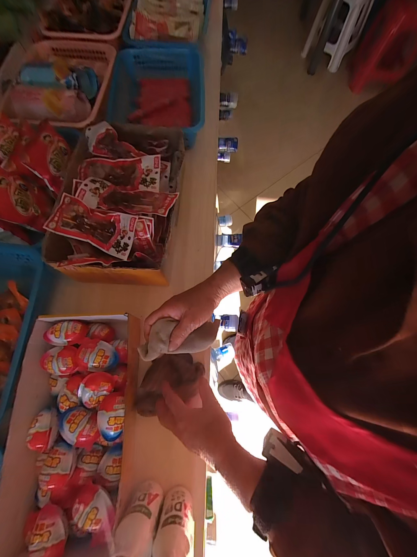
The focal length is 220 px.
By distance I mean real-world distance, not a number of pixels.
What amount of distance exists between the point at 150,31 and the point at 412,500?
114.2 cm

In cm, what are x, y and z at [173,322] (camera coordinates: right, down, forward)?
(-5.8, 7.4, 36.6)

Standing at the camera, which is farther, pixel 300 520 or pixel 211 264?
pixel 211 264

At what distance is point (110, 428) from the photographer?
35.7cm

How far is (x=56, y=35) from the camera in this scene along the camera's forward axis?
0.686m

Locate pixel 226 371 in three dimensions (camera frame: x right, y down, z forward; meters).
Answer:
(0.101, 0.509, 1.190)

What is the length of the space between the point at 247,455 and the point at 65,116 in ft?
2.734

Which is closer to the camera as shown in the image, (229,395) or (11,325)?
(11,325)

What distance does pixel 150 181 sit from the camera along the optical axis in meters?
0.487

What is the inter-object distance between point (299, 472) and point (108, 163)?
646 millimetres

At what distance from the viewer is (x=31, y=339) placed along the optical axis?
392 mm

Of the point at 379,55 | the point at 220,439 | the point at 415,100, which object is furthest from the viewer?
the point at 379,55

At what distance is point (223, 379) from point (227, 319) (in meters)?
0.605

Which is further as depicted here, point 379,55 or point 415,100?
point 379,55

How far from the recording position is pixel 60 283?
49.0cm

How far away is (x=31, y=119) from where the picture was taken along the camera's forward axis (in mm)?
575

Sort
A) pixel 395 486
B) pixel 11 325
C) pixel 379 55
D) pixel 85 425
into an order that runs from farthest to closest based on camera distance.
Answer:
1. pixel 379 55
2. pixel 11 325
3. pixel 85 425
4. pixel 395 486

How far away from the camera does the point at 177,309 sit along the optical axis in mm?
361

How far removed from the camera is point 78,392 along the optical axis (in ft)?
1.254

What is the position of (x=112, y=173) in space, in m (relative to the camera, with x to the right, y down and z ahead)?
(-0.216, -0.234, 0.509)

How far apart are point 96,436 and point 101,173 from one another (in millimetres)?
525

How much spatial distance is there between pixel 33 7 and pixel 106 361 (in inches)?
39.08

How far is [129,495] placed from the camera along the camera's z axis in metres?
0.355
